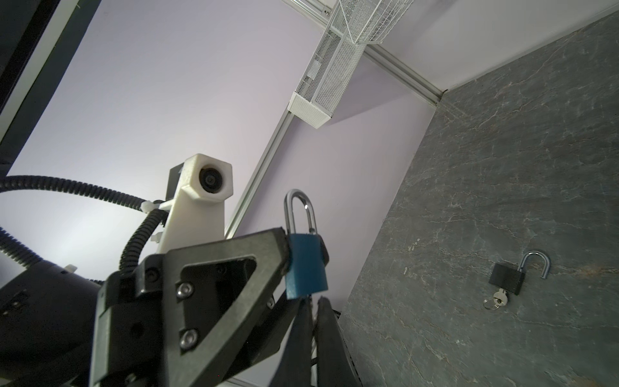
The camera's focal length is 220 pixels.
Estimate the straight-line distance from the gripper tips to the blue padlock located at (306,264).
18 millimeters.
